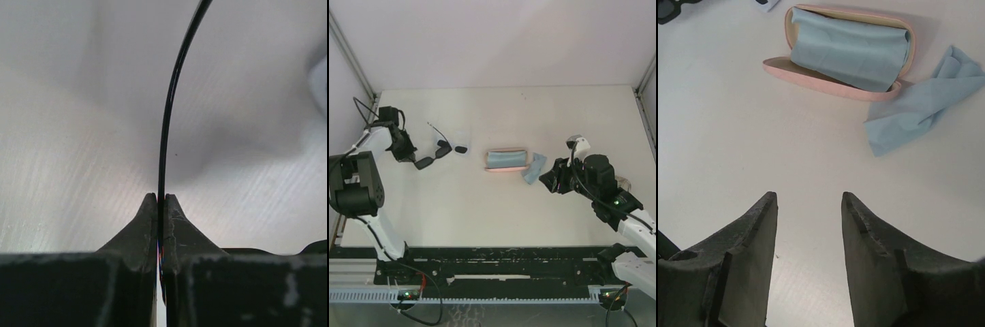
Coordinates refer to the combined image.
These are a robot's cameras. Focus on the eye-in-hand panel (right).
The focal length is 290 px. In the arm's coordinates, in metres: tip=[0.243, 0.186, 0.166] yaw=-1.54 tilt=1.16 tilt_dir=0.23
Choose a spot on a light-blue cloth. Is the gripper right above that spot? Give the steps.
Light-blue cloth: at (848, 46)
Going straight down, the gripper lands at: (876, 214)
Error right in the picture: about -0.019 m
Error up in the picture: about 0.186 m
Picture right, in the arm's axes = (cos(yaw), sin(yaw)) = (cos(-1.54), sin(-1.54)) = (0.031, -1.000)
Picture up, in the arm's axes = (-sin(yaw), cos(yaw)) = (1.000, 0.031)
Move = error right * picture right + error up * picture up = -0.019 * (0.031, -1.000) + 0.186 * (1.000, 0.031) = (0.185, 0.025) m
New position = tip + move = (0.243, 0.186) + (0.185, 0.025) = (0.428, 0.211) m
Length of the move = sqrt(0.185^2 + 0.025^2) = 0.187 m
Lined up (within 0.02 m)? 0.187 >= 0.02, so no
